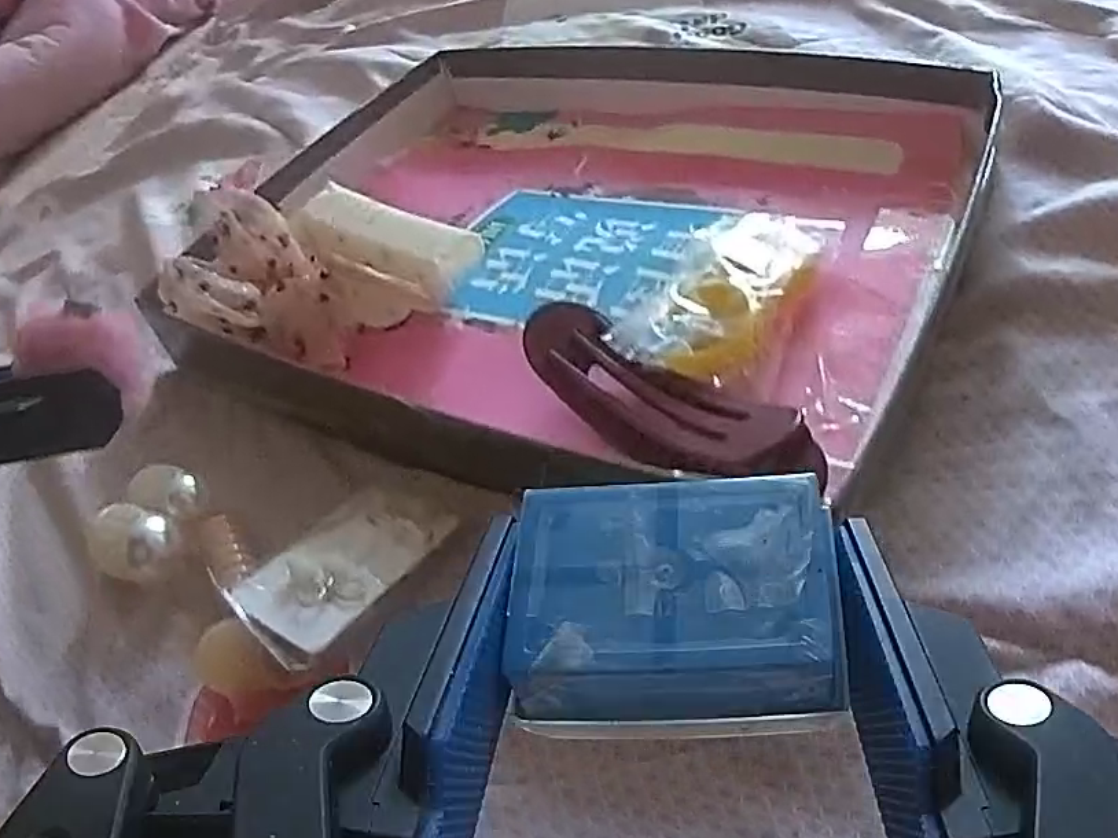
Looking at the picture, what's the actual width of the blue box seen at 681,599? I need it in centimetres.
4.0 centimetres

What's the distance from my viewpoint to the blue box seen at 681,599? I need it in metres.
0.099 metres

